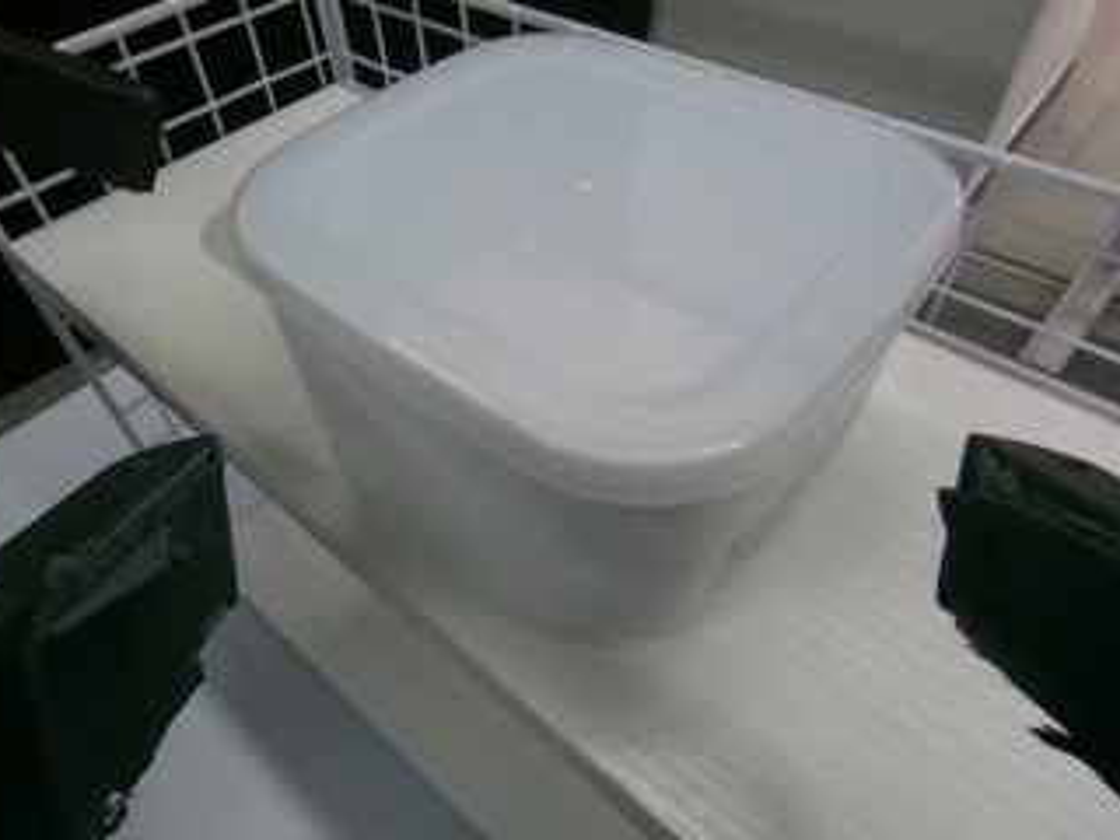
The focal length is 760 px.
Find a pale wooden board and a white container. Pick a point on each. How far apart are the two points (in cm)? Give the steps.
Pale wooden board: pixel (803, 719), depth ≈ 14.4 cm
White container: pixel (596, 253), depth ≈ 14.6 cm
Offset in the image plane ≈ 9.7 cm
Depth offset = 14.6 - 14.4 = 0.2 cm
Distance = sqrt(offset in the image plane^2 + depth offset^2) = sqrt(9.7^2 + 0.2^2) = 9.7 cm
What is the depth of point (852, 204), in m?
0.151
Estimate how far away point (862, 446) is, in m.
0.186
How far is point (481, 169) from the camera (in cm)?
16.5
